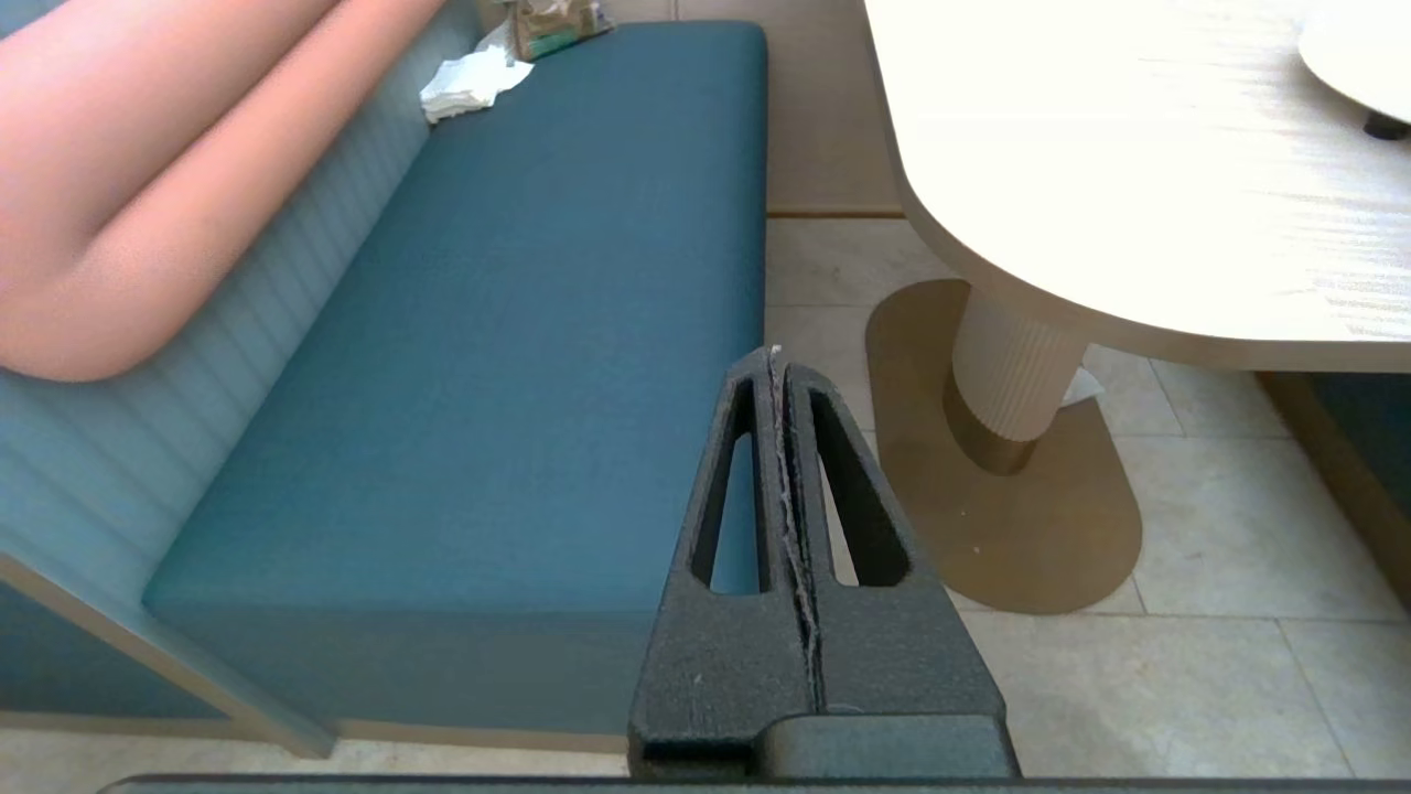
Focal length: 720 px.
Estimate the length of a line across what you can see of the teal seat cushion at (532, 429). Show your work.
Actual size: about 112.7 cm
Edge pixels: (344, 728), (765, 62)
Size in the image = sqrt((765 - 344)^2 + (728 - 62)^2) = 788 px
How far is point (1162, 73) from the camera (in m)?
0.505
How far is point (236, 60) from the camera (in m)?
0.575
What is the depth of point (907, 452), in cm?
120.4
